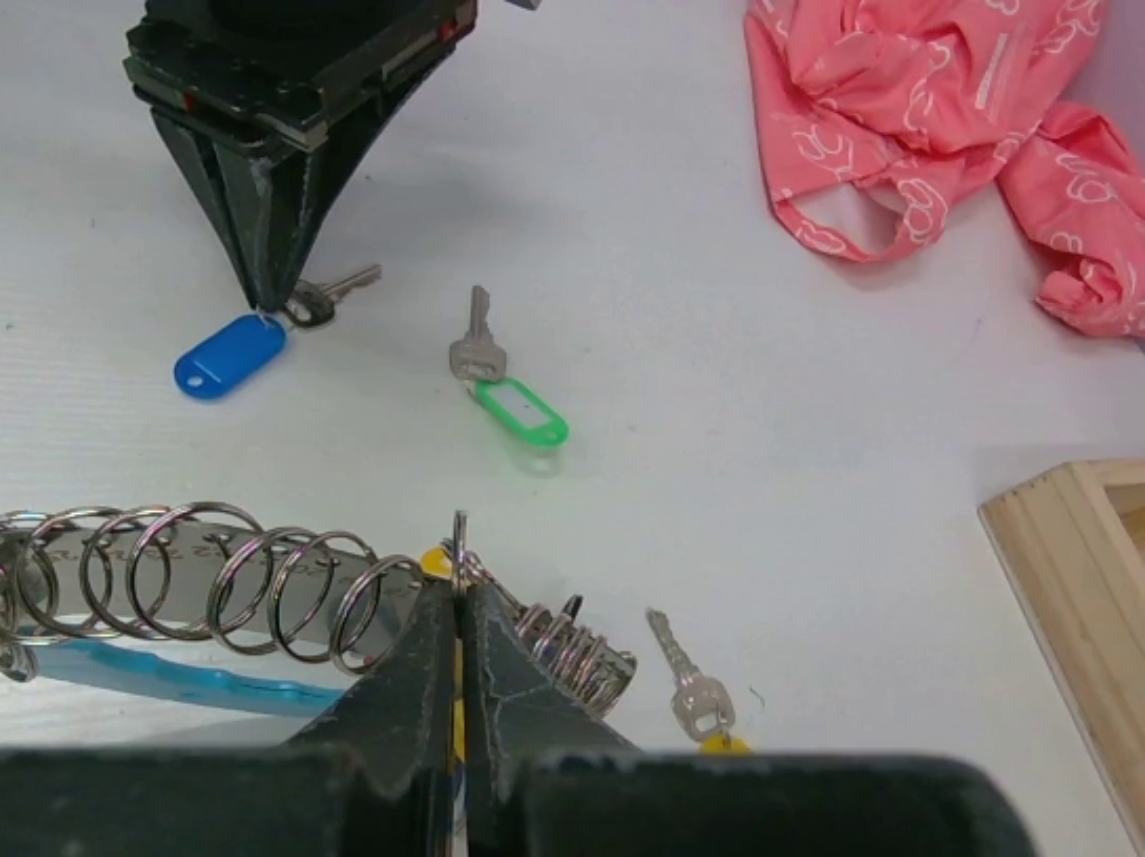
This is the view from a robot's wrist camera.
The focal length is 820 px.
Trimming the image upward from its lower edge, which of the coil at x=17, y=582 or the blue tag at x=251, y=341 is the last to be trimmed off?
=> the blue tag
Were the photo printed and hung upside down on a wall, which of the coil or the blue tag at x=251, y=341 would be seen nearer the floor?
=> the blue tag
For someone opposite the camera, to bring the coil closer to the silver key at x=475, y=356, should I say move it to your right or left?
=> left
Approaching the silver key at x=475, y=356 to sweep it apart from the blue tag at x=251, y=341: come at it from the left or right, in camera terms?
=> left
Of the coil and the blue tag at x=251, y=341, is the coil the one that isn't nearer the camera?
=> no
